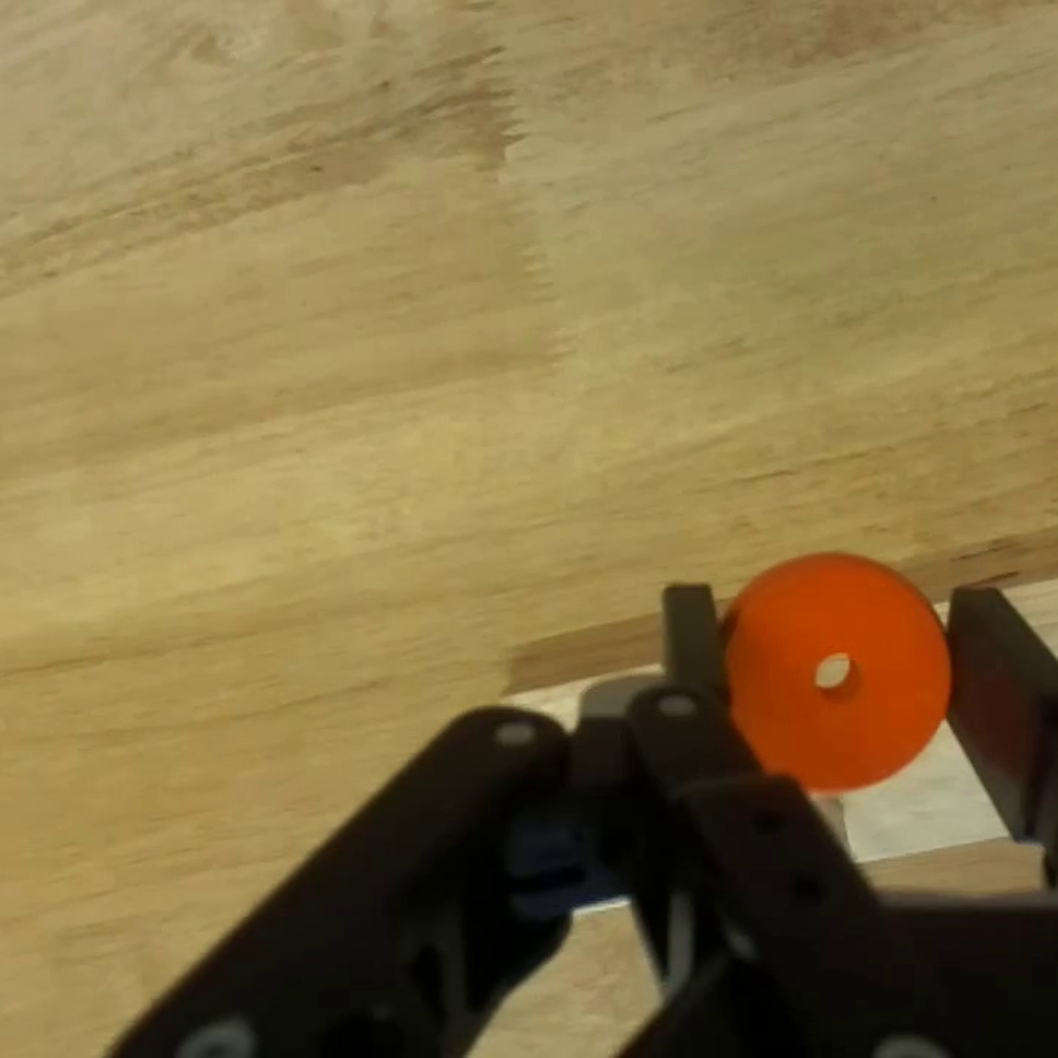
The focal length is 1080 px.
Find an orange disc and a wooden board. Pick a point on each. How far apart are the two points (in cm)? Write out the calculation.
Orange disc: at (838, 663), depth ≈ 16.6 cm
Wooden board: at (916, 813), depth ≈ 23.7 cm
Offset in the image plane ≈ 5.1 cm
Depth offset = 23.7 - 16.6 = 7.1 cm
Straight-line distance = √(offset in the image plane² + depth offset²) = √(5.1² + 7.1²) = 8.7 cm
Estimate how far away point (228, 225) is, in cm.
24.9
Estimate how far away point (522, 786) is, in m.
0.110
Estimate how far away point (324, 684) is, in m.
0.261
